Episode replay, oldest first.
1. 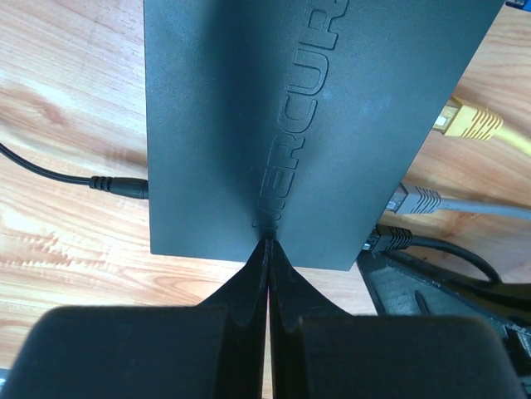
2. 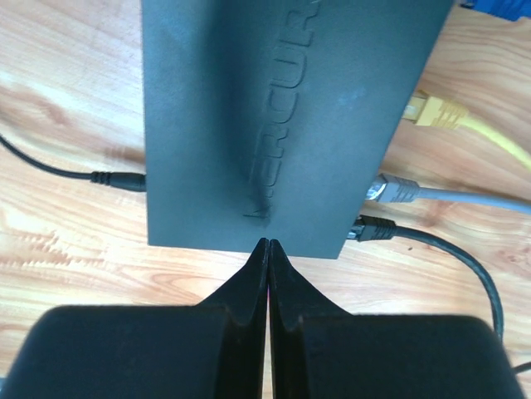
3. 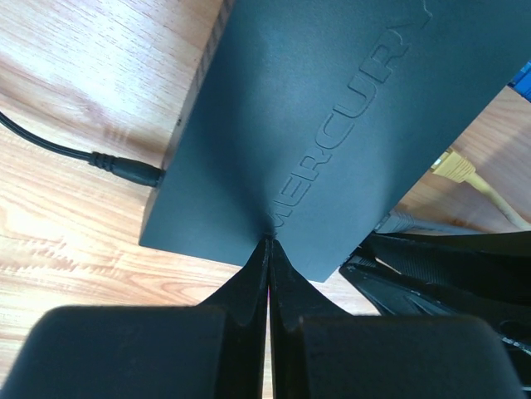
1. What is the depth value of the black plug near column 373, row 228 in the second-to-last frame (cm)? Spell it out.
Eighteen centimetres.
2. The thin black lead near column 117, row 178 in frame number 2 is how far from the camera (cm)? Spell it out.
Fifteen centimetres.
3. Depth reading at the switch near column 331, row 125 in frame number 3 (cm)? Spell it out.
Eleven centimetres.
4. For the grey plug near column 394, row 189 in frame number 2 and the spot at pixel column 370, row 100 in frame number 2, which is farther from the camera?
The grey plug near column 394, row 189 in frame number 2.
